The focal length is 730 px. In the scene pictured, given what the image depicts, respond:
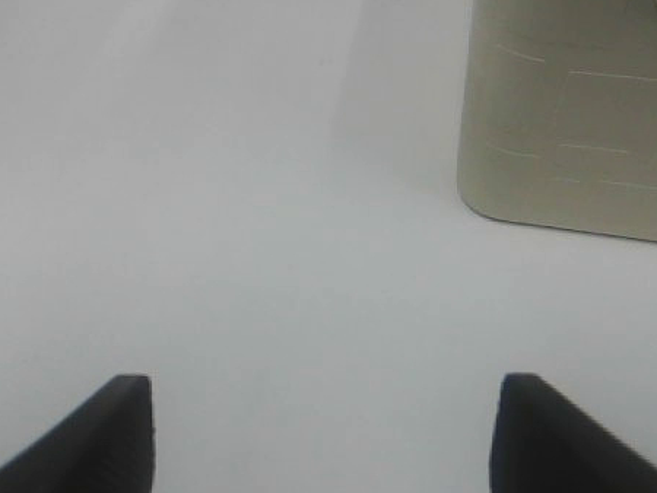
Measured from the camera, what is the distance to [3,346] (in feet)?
1.348

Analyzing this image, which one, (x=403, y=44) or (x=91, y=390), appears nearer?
(x=91, y=390)

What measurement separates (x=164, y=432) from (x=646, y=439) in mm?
250

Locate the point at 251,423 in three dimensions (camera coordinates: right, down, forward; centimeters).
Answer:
(-4.0, 9.3, 38.5)

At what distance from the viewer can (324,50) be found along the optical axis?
0.588 meters

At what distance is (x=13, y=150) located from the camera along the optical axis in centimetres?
50.8

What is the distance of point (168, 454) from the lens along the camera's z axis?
374mm

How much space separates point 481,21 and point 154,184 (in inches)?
9.40

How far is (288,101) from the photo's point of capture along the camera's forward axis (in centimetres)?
54.8

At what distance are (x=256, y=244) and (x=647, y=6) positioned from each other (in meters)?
0.253

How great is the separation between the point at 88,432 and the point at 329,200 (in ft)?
1.299

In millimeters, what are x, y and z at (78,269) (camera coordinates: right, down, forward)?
(-152, 14, 445)

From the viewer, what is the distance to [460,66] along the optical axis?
578 mm

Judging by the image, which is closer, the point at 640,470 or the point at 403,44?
the point at 640,470

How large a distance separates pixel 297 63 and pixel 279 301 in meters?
0.228

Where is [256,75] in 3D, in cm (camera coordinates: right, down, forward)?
(-5.6, -13.4, 56.7)

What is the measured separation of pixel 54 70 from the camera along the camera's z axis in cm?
56.5

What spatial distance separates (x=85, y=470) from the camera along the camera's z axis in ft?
0.291

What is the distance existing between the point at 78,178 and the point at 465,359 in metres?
0.281

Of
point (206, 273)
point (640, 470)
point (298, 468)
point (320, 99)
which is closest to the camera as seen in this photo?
point (640, 470)

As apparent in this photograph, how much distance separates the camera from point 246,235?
46.4 cm

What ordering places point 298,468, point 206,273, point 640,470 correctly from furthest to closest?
1. point 206,273
2. point 298,468
3. point 640,470

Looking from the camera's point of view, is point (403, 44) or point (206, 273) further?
point (403, 44)
